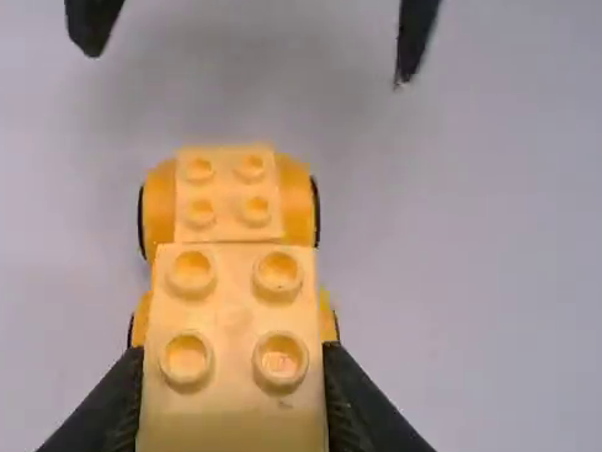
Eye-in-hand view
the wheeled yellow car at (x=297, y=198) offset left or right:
0.7 in to the right.
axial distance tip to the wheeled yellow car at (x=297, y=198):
1.9 in.
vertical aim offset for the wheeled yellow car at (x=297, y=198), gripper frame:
0.6 in up.
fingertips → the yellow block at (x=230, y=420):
0.6 in.
